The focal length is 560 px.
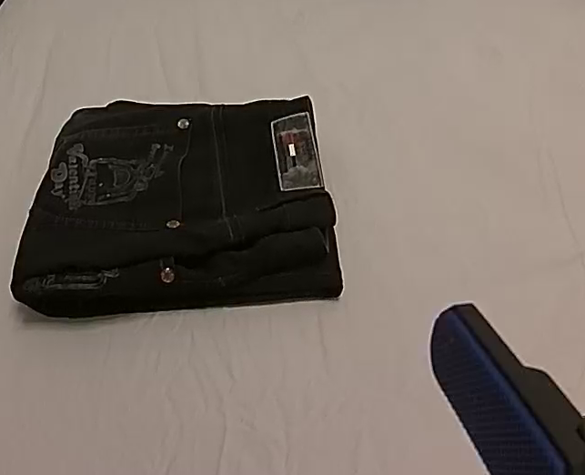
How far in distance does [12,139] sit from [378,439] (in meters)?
0.512

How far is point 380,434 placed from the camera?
0.370 m

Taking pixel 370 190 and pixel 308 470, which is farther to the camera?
pixel 370 190

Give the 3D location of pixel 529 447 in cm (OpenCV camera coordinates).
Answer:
(4.0, 3.6, 8.4)

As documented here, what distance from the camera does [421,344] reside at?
422mm

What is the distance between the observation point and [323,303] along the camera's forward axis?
450 millimetres

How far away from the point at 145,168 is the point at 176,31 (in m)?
0.367

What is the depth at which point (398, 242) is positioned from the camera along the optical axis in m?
0.496

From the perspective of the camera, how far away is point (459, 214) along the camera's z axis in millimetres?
519

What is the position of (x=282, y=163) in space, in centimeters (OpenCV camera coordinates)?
(-0.9, -6.7, 51.4)

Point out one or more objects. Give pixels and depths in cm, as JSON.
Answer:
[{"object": "bed", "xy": [473, 197], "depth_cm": 53.4}, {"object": "black pants", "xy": [179, 208], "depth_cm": 47.6}]

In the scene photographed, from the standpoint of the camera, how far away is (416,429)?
0.373 metres

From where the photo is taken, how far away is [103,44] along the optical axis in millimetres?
760

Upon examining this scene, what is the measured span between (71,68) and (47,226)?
1.167 ft

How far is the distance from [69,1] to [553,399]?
1010mm

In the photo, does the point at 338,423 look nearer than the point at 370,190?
Yes

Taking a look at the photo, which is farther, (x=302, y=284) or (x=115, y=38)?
(x=115, y=38)

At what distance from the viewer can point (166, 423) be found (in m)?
0.373
